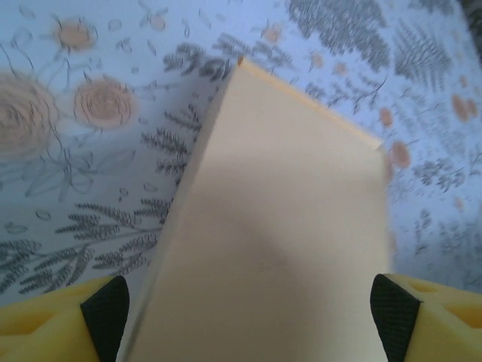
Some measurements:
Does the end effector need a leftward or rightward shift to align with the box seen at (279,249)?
Right.
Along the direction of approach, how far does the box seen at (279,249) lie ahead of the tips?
3.6 centimeters.
